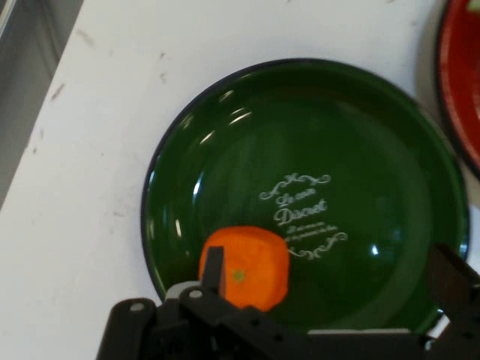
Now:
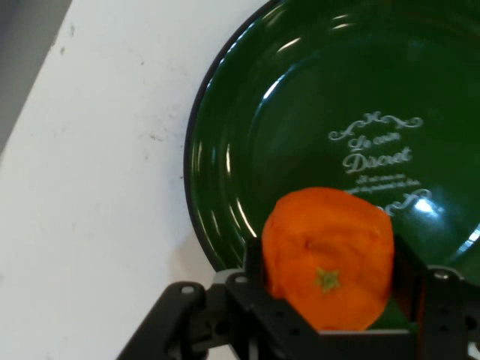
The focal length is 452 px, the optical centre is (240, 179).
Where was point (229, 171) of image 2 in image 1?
[179, 234]
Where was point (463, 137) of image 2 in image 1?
[365, 186]
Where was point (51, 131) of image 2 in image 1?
[28, 219]
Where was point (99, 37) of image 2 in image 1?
[65, 136]
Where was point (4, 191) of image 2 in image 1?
out of view
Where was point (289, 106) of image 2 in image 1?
[225, 176]
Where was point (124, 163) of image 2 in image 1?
[93, 239]
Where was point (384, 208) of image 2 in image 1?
[312, 251]
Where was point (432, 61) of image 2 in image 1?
[332, 129]
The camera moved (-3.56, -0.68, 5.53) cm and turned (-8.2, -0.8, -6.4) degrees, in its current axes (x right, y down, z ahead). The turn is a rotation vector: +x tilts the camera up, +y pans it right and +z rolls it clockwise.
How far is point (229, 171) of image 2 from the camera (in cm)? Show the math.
Match in image 1: (179, 234)
Lens distortion: small
Corrected for the turn = (179, 234) rotated by (8.2, 0.8, 6.4) degrees = (184, 162)
Disparity in x = 184 - 229 = -45 px
Pixels from centre = 184 - 240 = -56 px
Depth = (focal length · move right - pixels from centre · move ahead) / disparity = (452 · (-3.56) - (-56) · 5.53) / (-45) = (-1609.12 - (-309.68)) / (-45) = -1299.44 / (-45) = 28.9 cm
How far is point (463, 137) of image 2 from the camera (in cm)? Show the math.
Match in image 1: (365, 186)
Lens distortion: small
Corrected for the turn = (365, 186) rotated by (8.2, 0.8, 6.4) degrees = (375, 135)
Disparity in x = 375 - 463 = -88 px
Pixels from centre = 375 - 240 = 135 px
Depth = (focal length · move right - pixels from centre · move ahead) / disparity = (452 · (-3.56) - 135 · 5.53) / (-88) = (-1609.12 - 746.55) / (-88) = -2355.67 / (-88) = 26.8 cm
